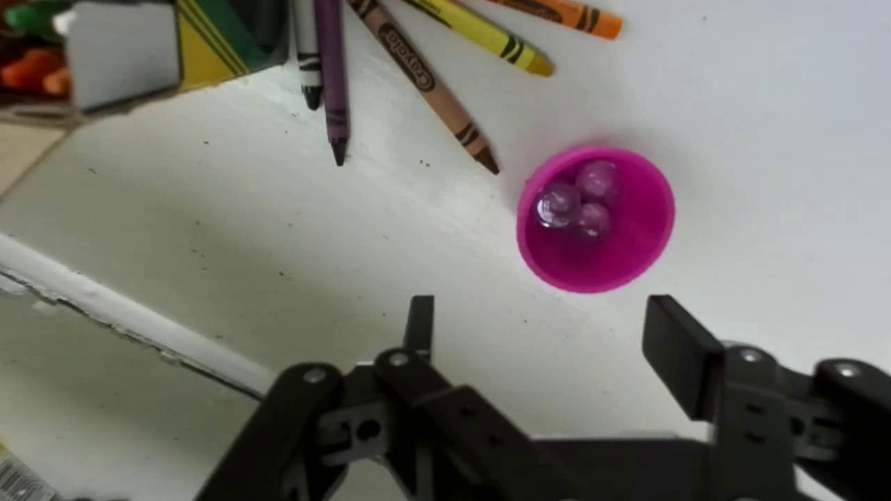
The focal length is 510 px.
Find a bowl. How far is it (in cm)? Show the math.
Position in the image: (637, 234)
Edges: (591, 293), (600, 146)
Apparent size = √((600 - 591)² + (293 - 146)²) = 147 px
True size ≈ 5.6 cm
Depth = focal length × true size / apparent size = 510 × 5.6 / 147 = 19.4 cm
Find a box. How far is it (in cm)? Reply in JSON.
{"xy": [209, 41], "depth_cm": 13.4}
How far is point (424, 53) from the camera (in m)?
0.198
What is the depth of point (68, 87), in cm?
9.0
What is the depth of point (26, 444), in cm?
29.2
